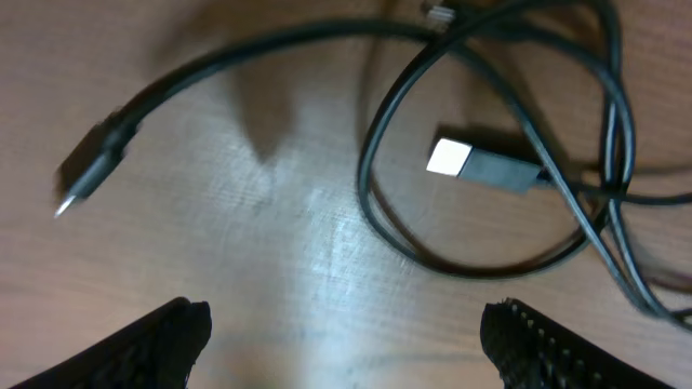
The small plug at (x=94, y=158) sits 73 millimeters from the gripper's fingertips.
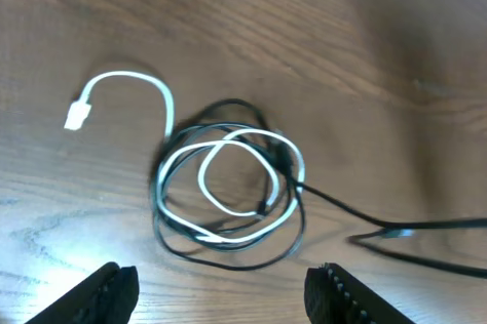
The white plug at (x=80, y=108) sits 271 millimeters from the gripper's fingertips.
